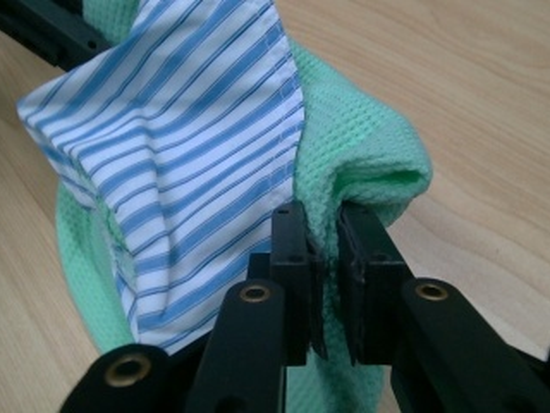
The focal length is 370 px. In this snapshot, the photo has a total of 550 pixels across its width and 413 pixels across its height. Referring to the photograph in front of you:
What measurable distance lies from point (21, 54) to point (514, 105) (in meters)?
0.29

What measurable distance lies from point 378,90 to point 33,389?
0.20 metres

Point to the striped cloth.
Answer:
[183, 155]

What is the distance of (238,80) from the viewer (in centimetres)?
11.6

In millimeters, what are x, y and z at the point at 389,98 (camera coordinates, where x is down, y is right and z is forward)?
(-56, 60, 192)

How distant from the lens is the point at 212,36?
115 mm

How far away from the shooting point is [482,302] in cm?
13.8

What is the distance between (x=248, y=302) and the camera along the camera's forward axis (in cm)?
6.6

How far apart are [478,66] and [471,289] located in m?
0.13

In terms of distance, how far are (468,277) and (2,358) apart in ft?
0.59

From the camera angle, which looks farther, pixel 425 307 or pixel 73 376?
pixel 73 376

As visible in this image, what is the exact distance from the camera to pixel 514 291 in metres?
0.14

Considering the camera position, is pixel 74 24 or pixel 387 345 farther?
pixel 74 24

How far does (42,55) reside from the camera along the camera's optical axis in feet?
0.43

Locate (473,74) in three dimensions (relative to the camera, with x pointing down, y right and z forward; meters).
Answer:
(-0.071, 0.107, 0.196)

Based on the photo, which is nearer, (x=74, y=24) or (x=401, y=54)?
(x=74, y=24)

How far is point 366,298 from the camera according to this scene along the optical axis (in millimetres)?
72

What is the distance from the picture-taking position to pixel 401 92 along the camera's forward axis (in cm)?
19.4
